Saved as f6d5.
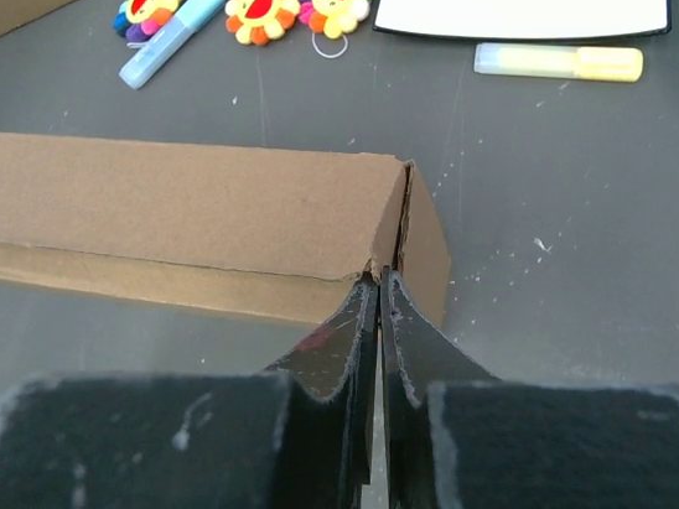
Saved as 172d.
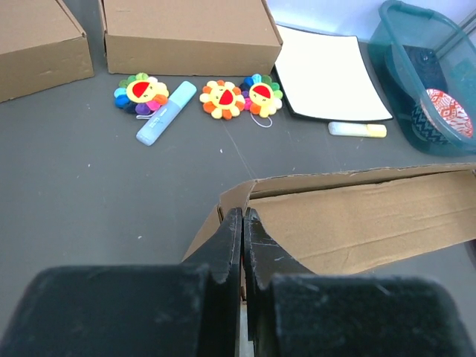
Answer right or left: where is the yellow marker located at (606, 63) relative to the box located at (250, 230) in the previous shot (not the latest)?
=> right
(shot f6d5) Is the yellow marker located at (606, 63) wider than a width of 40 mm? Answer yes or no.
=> no
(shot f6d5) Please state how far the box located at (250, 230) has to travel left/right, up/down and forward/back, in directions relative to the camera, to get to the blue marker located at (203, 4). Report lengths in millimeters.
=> 118 mm to the left / 190 mm up / 259 mm forward
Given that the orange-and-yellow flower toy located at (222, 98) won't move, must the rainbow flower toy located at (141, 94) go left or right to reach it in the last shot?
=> right
